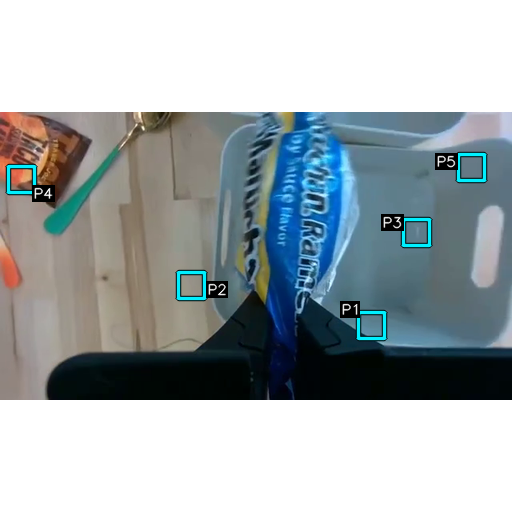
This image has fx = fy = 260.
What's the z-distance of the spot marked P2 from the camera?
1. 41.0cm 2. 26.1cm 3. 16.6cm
2
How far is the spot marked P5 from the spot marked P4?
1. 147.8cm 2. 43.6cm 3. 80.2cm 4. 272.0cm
2
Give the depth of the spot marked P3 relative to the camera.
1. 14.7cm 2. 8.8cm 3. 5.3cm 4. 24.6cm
4
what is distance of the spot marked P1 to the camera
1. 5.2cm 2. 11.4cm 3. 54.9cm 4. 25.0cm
4
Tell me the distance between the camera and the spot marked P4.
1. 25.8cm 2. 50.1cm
1
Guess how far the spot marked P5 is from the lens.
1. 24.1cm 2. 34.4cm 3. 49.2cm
1
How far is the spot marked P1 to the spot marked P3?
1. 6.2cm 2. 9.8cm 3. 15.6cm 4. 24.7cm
2
